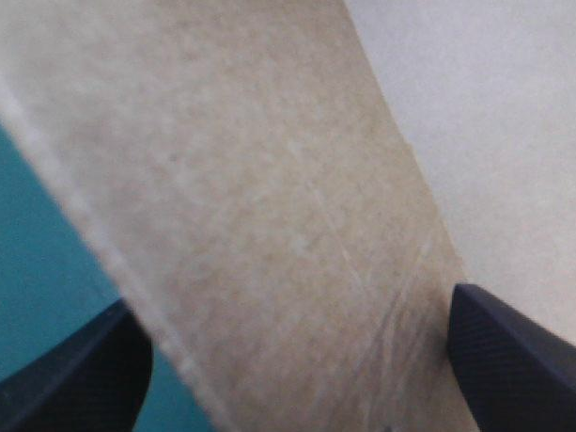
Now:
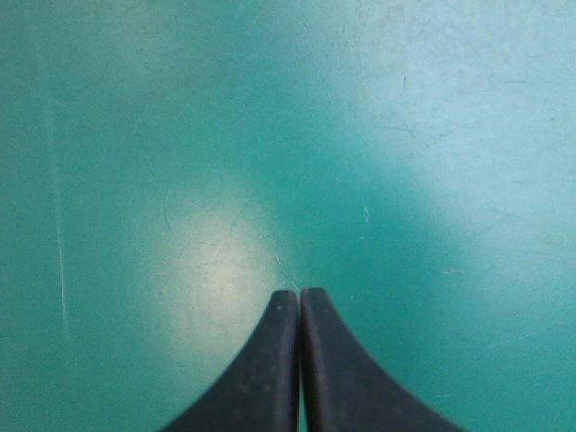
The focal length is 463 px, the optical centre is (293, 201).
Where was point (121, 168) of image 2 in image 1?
out of view
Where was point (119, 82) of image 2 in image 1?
out of view
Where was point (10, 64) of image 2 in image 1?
out of view
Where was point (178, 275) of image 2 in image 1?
out of view
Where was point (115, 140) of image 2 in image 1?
out of view
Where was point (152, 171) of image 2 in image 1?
out of view
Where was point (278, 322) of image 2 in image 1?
on the gripper
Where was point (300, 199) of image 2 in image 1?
out of view
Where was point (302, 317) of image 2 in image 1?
on the gripper
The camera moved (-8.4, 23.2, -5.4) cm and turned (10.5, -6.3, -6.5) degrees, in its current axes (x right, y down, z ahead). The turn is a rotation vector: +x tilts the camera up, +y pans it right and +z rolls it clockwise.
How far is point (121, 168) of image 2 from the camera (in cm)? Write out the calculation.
Match in image 1: out of view, so can't triangulate
Estimated depth: about 27.5 cm
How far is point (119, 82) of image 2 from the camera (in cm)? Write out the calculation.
Match in image 1: out of view, so can't triangulate
Estimated depth: about 27.3 cm
